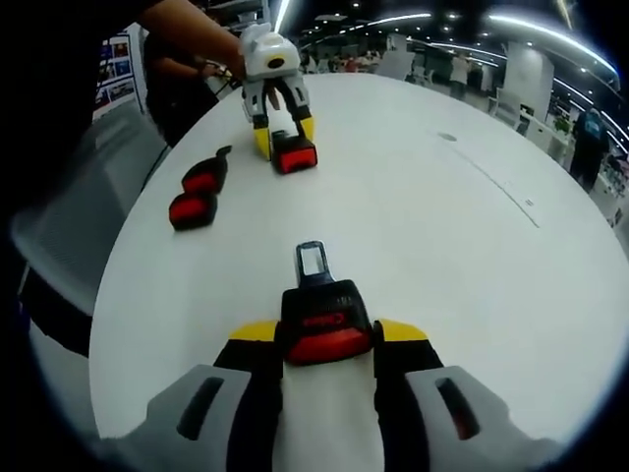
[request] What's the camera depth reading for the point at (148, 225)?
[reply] 8.8 inches
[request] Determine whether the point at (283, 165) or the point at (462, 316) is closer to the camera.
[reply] the point at (462, 316)
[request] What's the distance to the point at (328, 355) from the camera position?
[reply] 3.9 inches
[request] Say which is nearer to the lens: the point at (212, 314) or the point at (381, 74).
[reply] the point at (212, 314)
